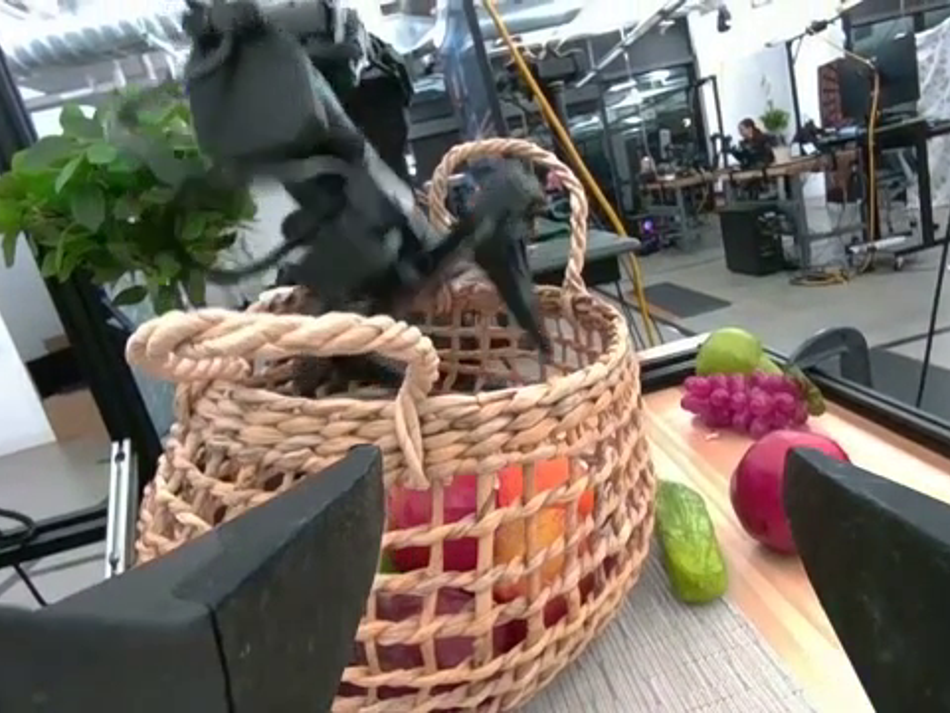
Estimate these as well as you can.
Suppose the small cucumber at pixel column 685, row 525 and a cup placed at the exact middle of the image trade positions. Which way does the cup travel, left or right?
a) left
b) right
b
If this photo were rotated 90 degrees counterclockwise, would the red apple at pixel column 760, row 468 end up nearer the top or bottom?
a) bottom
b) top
b
